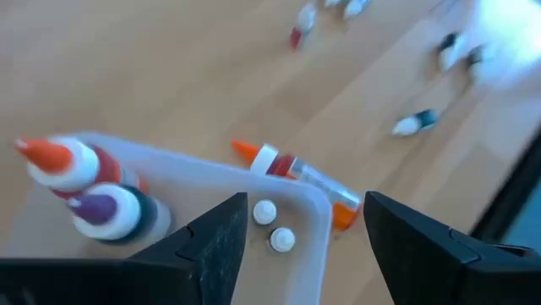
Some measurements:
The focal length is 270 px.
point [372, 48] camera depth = 12.5 inches
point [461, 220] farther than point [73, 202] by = 5.4 inches
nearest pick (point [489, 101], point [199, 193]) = point [199, 193]
